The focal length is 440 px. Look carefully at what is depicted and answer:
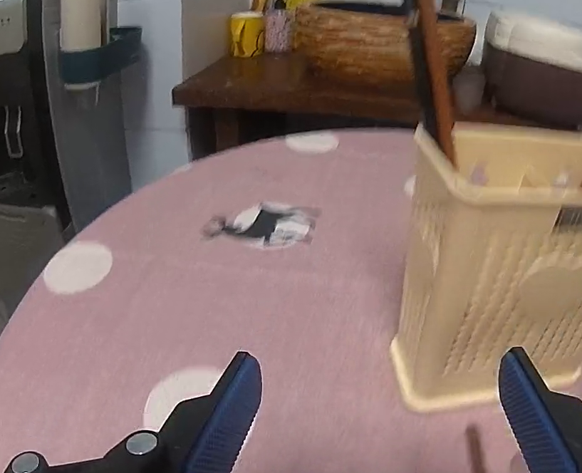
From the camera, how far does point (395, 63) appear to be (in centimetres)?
72.9

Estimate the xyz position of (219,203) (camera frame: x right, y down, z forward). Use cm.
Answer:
(-7.5, -3.4, 44.6)

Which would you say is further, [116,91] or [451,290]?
[116,91]

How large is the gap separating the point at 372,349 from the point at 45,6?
722mm

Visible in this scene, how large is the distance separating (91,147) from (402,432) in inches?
32.71

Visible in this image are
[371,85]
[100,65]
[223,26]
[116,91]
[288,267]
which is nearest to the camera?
[288,267]

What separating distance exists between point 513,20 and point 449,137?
0.61 meters

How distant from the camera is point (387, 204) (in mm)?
441

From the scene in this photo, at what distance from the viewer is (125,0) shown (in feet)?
2.56

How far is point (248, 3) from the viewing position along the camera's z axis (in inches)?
42.33

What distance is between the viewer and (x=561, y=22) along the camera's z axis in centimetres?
92.6

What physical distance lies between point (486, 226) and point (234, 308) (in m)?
0.21

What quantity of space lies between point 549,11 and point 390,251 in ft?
3.36

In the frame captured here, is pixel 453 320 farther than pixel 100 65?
No

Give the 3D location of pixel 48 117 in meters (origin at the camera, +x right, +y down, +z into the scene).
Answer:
(-0.447, -0.208, 0.682)

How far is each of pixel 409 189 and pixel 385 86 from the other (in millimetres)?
389

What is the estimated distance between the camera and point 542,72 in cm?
60.7

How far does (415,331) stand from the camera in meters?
0.23

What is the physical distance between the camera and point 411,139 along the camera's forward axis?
0.58 metres

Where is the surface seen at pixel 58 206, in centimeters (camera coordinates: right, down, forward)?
(-46.0, -5.8, 76.6)

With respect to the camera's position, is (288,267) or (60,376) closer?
(60,376)

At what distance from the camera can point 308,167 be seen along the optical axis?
0.51 meters

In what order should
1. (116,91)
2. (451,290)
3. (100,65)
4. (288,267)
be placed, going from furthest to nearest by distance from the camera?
(116,91), (100,65), (288,267), (451,290)
